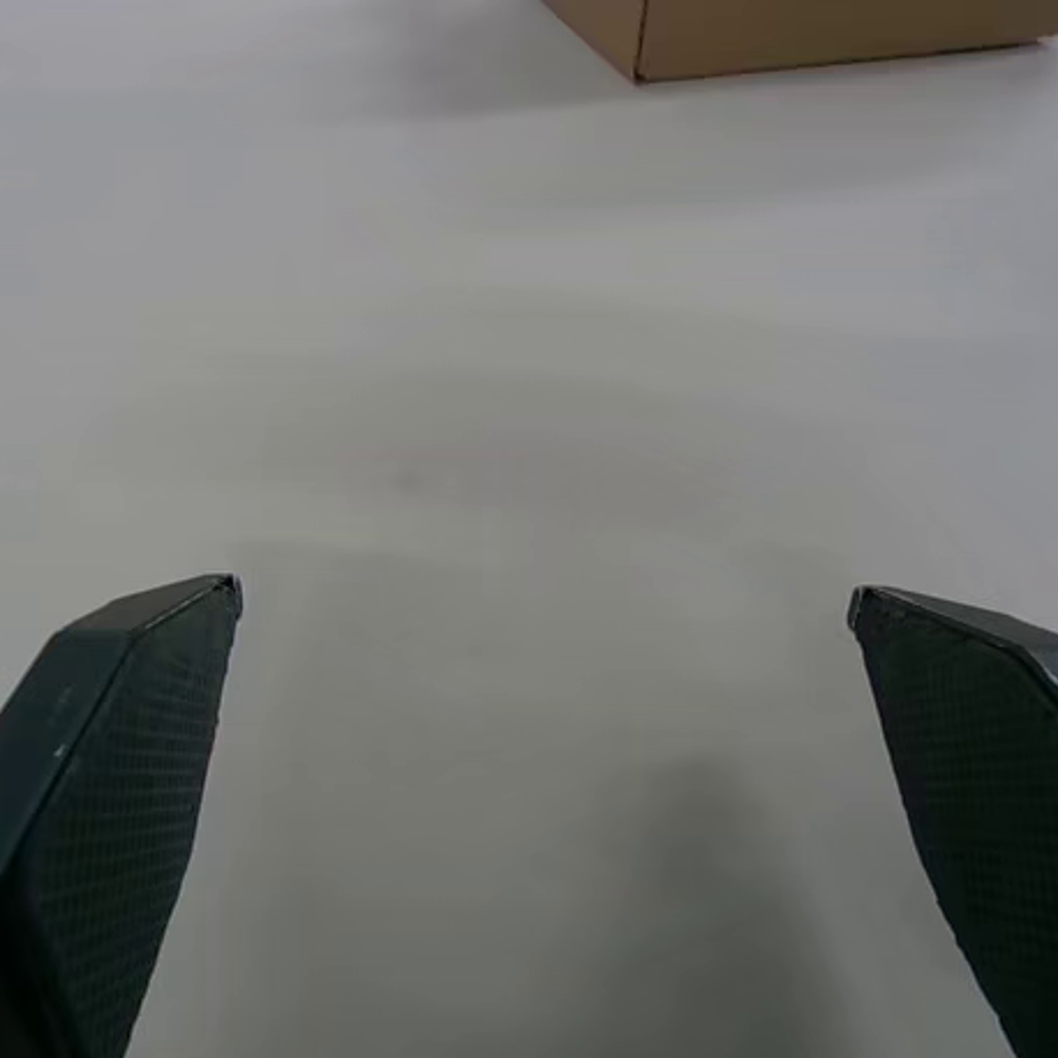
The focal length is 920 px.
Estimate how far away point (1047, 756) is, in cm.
6.7
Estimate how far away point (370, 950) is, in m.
0.09
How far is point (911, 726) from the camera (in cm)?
8.8
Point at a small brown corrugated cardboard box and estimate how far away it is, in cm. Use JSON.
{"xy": [654, 40], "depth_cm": 24.8}
